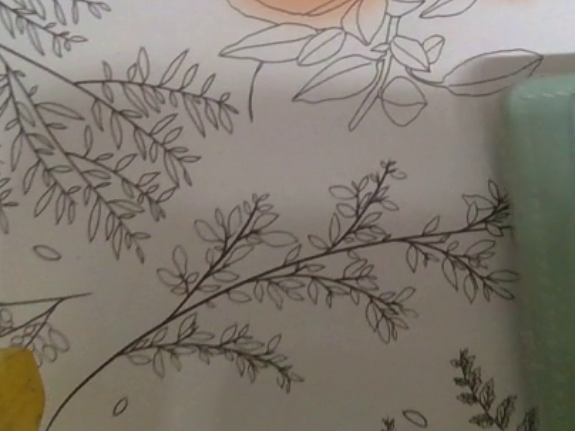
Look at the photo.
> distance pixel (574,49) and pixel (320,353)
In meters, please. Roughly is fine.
Around 0.08 meters, point to point.
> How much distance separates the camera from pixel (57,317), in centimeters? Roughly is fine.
About 11 centimeters from the camera.
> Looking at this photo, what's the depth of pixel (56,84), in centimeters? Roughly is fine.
The camera is 11 centimeters from pixel (56,84).
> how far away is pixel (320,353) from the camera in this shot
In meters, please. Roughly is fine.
Maybe 0.11 meters.
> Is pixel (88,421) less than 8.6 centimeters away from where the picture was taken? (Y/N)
N
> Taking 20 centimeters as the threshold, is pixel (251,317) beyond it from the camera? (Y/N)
N
